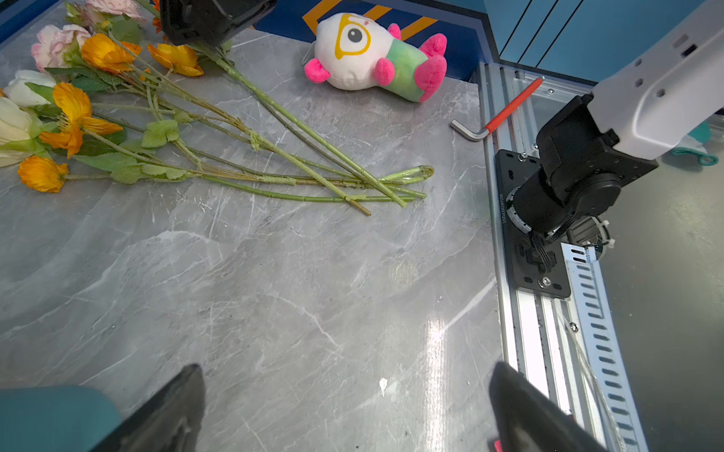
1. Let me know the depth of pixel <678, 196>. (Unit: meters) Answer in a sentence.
Pixel <678, 196> appears at a camera distance of 0.476 m.
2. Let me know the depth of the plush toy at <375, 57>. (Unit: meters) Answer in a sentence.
As far as I can tell, the plush toy at <375, 57> is 0.400 m from the camera.
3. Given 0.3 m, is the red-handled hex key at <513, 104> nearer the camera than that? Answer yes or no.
no
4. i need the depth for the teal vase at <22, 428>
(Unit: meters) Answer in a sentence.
The estimated depth of the teal vase at <22, 428> from the camera is 0.150 m.
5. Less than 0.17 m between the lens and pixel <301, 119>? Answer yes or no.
no
